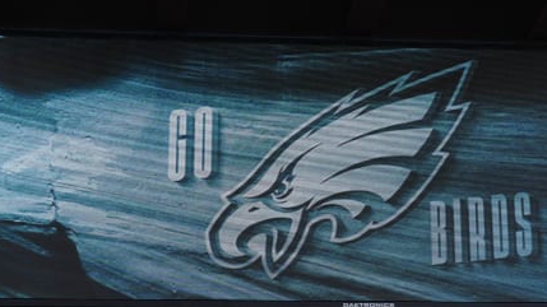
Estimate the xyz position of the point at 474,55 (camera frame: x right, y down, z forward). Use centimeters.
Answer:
(192, -94, 1524)

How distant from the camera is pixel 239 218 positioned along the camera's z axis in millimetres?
14647

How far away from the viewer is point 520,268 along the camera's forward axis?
14.6m

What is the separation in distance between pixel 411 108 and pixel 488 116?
0.74m

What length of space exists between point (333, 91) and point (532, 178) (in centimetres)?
203

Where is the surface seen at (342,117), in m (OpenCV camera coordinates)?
(0.64, -0.33, 14.96)

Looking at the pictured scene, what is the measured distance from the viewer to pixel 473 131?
1501 cm

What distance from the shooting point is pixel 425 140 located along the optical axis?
15.0 m

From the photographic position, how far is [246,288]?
14390 millimetres

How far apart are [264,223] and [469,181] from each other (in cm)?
195

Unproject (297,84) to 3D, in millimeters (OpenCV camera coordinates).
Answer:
(227, -645, 15047)

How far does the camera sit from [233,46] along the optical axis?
15137 millimetres

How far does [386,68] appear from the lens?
15.1m

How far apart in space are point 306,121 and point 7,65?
2819 millimetres

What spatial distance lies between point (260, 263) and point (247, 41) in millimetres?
2152

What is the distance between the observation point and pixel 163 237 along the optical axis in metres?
14.5

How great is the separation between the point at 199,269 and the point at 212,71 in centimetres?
192

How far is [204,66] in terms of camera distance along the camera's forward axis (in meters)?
15.1
